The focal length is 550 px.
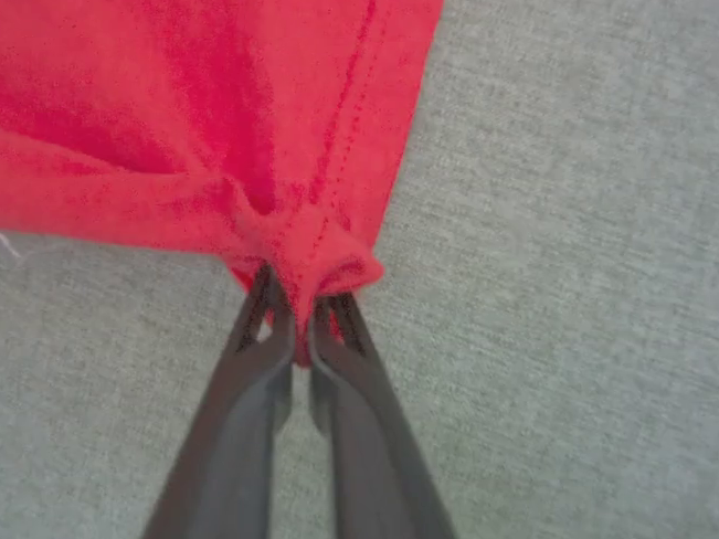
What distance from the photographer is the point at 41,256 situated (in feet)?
0.432

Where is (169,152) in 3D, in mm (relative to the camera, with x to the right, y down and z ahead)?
(-44, -27, 123)

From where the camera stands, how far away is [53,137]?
12.5 cm

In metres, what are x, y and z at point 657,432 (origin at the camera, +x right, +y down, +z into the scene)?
(0.064, 0.035, 0.131)

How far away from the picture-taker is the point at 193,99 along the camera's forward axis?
0.125m

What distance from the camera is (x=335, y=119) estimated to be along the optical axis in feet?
0.406

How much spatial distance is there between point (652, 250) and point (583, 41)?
5.0 cm

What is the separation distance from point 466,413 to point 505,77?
0.255 ft

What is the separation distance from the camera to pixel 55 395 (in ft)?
0.437

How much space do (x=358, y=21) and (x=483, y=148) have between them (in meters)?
0.042

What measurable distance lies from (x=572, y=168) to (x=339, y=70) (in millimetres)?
58

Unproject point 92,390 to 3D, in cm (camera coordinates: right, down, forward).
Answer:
(-6.7, 3.1, 13.3)

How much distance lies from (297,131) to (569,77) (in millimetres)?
64

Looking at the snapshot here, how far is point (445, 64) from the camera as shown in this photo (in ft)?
0.429

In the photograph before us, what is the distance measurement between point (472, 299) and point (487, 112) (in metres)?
0.044

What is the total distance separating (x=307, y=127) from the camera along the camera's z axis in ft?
0.401

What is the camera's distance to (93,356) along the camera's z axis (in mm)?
132

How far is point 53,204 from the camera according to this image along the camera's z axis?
123mm
